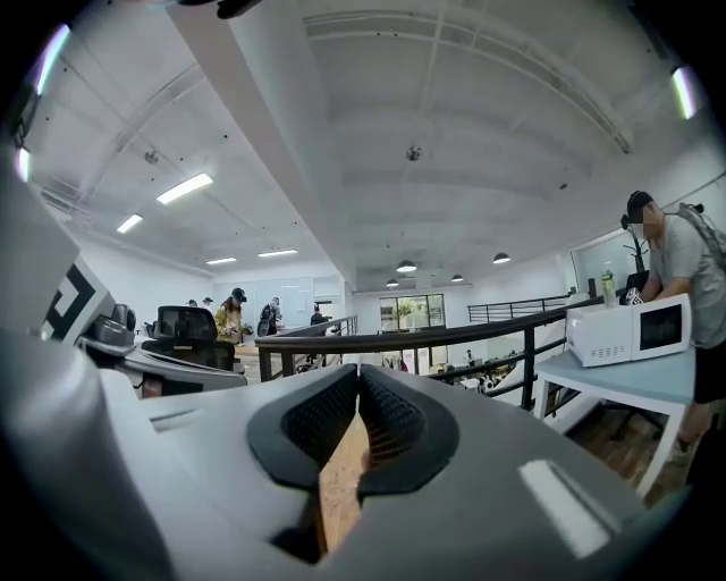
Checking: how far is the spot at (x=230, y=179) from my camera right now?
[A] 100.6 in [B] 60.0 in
A

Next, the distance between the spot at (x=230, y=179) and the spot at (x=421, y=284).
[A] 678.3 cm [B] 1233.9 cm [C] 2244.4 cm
A

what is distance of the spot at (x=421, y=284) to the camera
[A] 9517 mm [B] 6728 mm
B

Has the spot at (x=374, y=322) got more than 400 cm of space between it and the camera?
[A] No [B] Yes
B

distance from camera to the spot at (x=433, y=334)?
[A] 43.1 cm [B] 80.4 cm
B

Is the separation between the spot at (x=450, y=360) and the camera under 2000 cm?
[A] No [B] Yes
B

